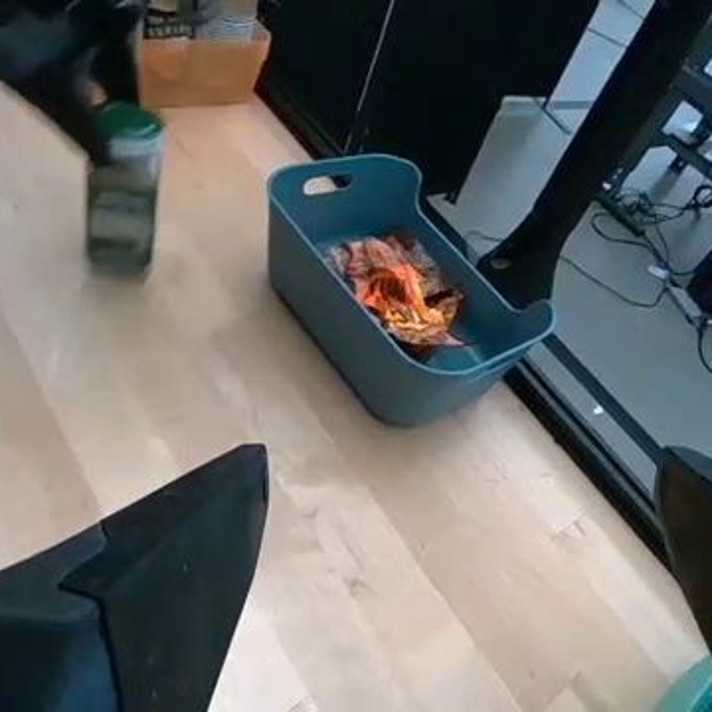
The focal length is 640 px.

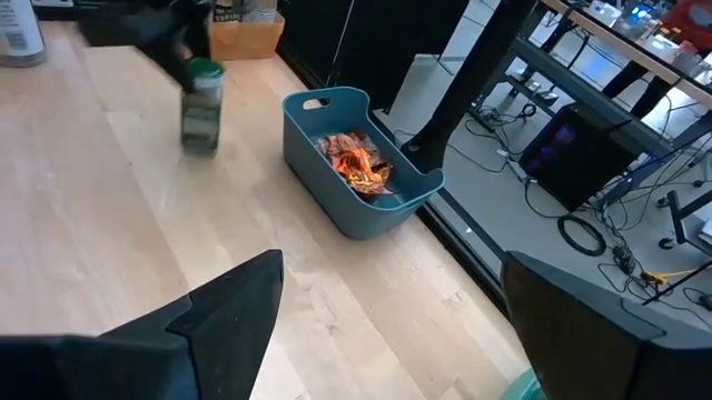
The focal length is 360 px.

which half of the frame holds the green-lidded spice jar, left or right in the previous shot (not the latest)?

Left.

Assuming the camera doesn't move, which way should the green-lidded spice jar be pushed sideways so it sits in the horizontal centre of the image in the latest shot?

Right.

